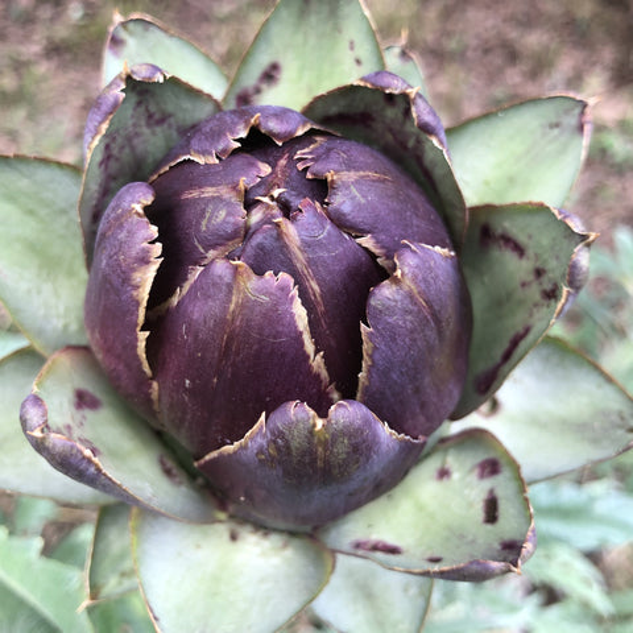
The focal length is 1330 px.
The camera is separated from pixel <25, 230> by 0.334 m.
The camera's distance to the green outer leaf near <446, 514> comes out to 0.311 m.
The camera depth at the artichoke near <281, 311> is 0.292 m.
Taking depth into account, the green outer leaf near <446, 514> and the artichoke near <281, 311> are 0.064 m apart.
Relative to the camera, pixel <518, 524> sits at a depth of 0.296 m.
